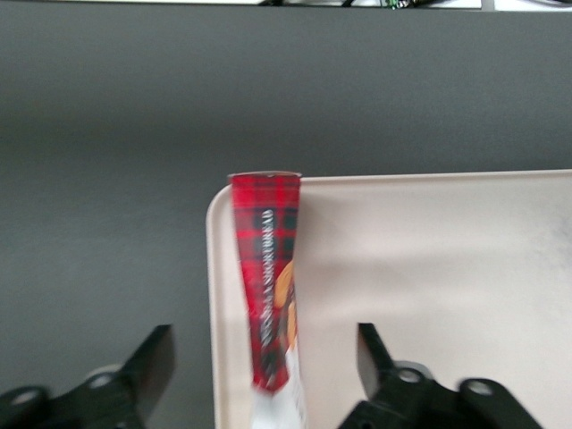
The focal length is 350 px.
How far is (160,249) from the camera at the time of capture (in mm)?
289

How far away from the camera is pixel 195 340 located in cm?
28.8

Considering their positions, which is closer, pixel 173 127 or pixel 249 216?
pixel 249 216

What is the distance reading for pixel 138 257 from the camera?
11.31 inches

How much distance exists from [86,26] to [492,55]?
365mm

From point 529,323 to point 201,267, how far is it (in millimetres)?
299

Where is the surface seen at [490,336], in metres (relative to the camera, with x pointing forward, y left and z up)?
(0.310, -0.182, -0.106)

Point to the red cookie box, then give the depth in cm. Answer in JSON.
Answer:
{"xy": [269, 286], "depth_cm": 18.3}

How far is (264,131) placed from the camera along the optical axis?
302 mm

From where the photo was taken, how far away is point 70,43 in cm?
28.9

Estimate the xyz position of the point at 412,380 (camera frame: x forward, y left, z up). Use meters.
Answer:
(0.103, -0.037, -0.048)

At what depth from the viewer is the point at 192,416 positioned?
28.5cm

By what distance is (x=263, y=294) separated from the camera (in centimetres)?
18.3

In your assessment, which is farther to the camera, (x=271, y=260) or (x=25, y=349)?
(x=25, y=349)

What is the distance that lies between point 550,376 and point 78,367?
412 millimetres

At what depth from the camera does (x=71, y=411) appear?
0.327ft

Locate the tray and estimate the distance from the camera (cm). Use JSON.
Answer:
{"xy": [429, 269], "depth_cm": 30.7}

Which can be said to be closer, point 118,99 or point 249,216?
point 249,216

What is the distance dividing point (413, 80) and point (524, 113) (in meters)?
0.11
